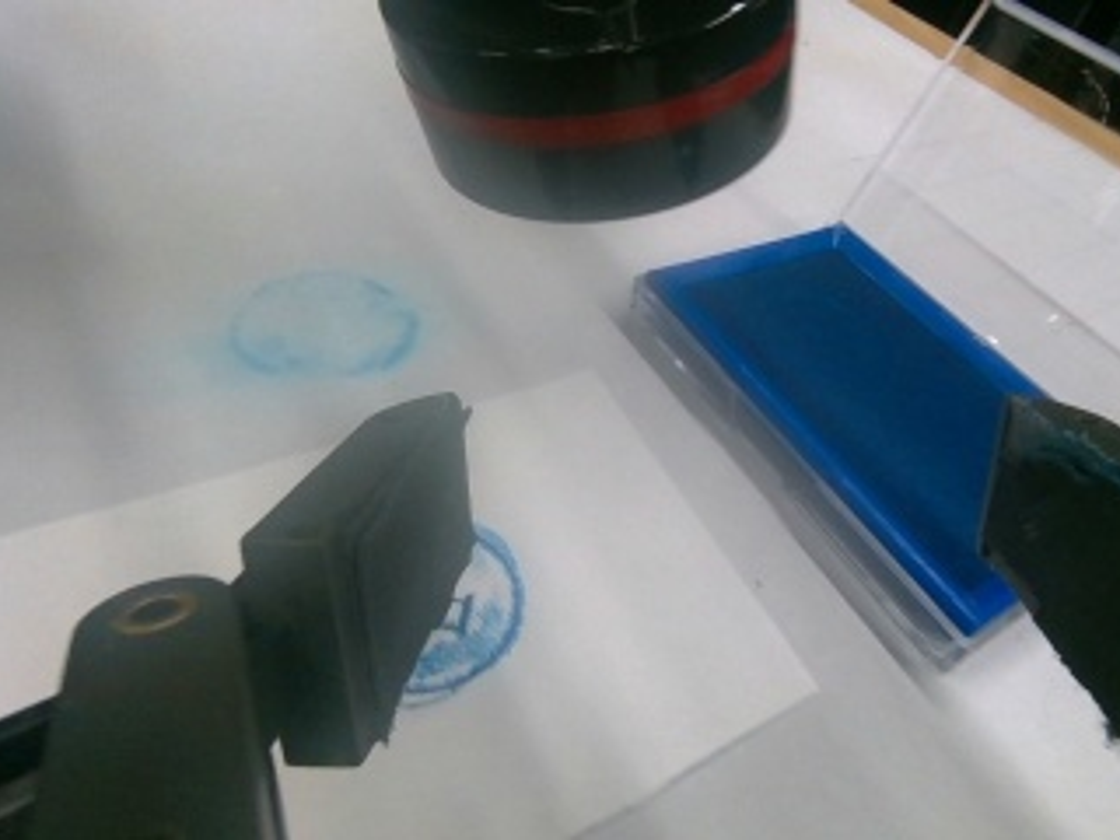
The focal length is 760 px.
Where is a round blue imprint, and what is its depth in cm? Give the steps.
Position in the image: (474, 638)
Endpoints: (446, 695), (510, 551)
Apparent span = √((510 − 446)² + (695 − 551)²) = 158 px
Real span ≈ 3.4 cm
Depth = focal length × real span / apparent span = 760 × 3.4 / 158 = 16.4 cm
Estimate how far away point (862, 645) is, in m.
0.174
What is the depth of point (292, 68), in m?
0.304
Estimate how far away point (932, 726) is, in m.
0.164
